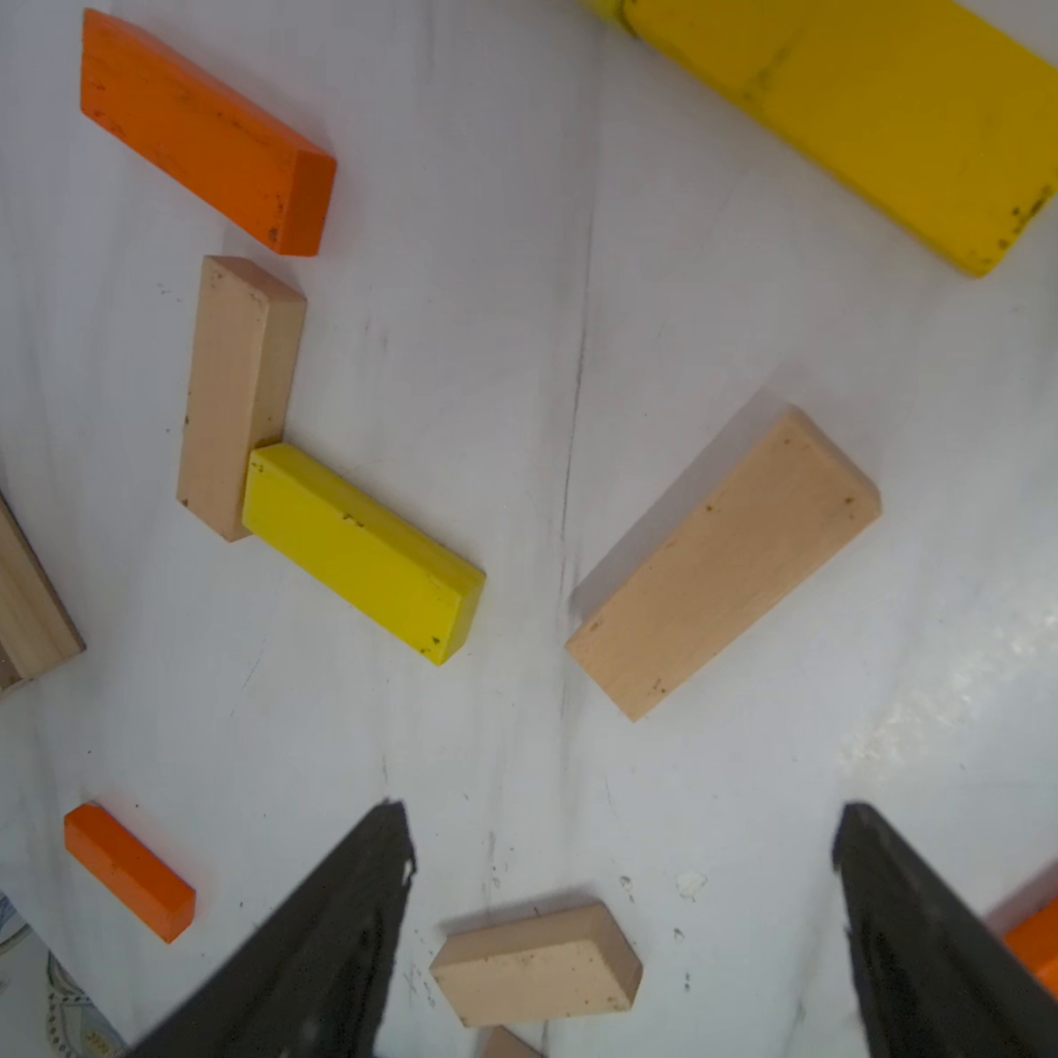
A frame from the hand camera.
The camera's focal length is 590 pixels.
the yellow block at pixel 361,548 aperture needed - 33 mm.
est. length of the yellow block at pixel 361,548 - 93 mm.
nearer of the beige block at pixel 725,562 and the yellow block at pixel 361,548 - The beige block.
